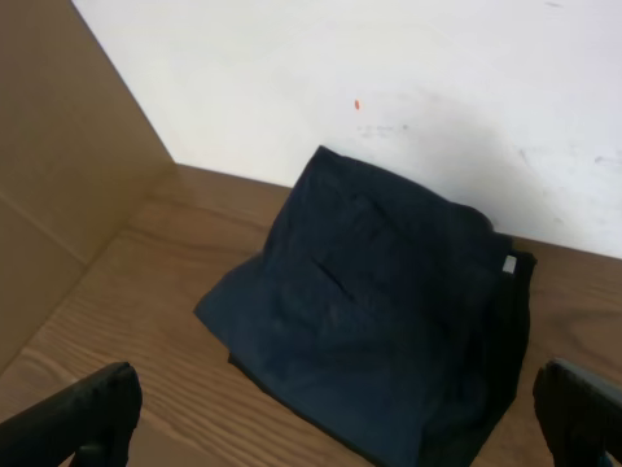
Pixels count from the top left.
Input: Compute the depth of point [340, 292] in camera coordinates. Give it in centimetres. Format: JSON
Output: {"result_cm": 42.9}
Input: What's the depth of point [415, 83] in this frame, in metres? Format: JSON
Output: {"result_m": 0.397}
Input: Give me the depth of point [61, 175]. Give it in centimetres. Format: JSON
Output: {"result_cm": 55.0}
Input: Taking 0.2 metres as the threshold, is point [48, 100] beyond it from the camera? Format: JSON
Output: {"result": true}
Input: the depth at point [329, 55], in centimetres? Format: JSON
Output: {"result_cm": 41.4}
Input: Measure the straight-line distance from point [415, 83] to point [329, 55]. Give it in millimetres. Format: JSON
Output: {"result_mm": 89}
